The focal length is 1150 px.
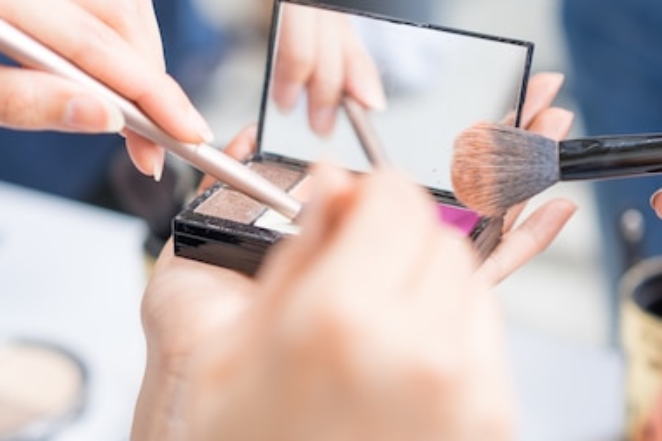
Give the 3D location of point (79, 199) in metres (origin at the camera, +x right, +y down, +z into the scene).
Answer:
(-0.24, -0.02, 1.11)

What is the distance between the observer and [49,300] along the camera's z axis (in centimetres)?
75

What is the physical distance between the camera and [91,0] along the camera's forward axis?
1.41 feet

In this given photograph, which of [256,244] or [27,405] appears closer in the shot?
[256,244]

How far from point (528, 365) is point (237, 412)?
453mm

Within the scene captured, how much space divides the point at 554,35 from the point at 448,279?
784 mm

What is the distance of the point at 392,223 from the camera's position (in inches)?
9.0

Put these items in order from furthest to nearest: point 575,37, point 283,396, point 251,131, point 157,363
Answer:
point 575,37, point 251,131, point 157,363, point 283,396

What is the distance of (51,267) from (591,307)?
2.70 ft

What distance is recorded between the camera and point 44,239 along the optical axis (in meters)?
0.82

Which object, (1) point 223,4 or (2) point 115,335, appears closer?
(2) point 115,335

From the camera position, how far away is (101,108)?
383 mm

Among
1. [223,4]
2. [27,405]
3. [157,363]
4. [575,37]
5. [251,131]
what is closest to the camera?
[157,363]

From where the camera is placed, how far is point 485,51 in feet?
1.32

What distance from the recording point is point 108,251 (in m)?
0.79

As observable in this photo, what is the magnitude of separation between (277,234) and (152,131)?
55 mm

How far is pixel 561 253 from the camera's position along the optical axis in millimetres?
1505

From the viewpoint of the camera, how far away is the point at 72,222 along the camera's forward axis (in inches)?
32.9

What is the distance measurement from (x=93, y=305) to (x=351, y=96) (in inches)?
13.3

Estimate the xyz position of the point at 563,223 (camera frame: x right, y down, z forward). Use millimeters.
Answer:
(87, 1, 422)

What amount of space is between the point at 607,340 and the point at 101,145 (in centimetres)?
50

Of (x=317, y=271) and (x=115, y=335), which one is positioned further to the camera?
(x=115, y=335)

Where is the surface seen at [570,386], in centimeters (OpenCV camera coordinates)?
(13, 9, 63)
